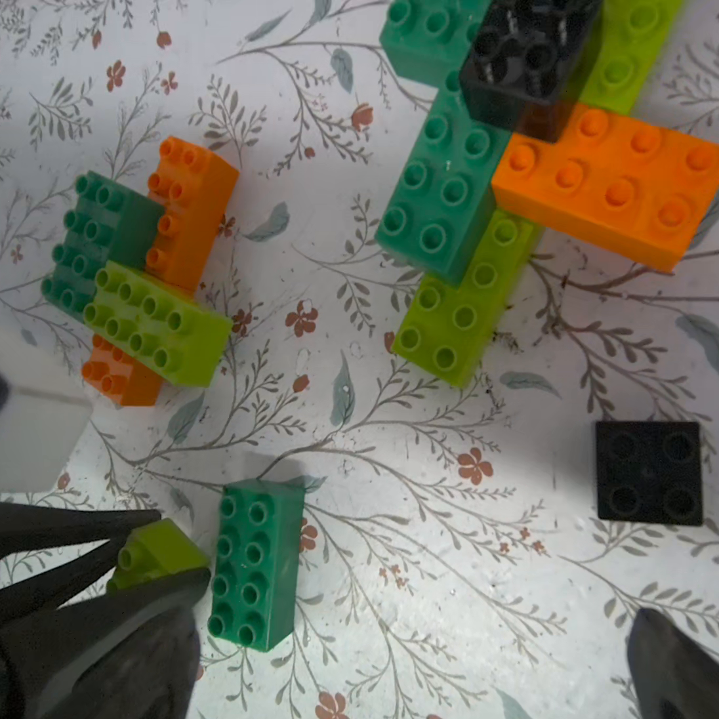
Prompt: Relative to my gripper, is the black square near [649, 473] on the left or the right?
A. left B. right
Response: B. right

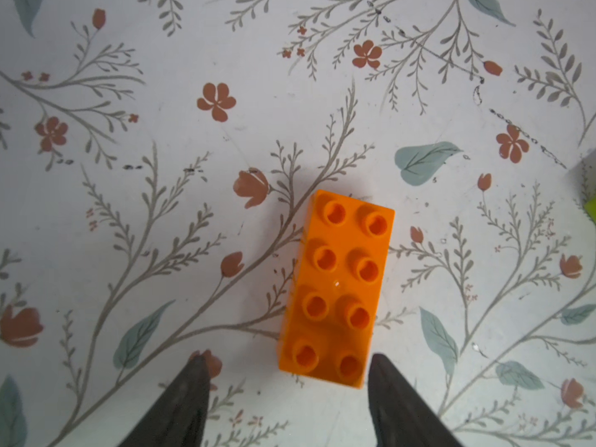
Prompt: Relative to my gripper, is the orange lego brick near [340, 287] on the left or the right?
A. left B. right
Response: B. right

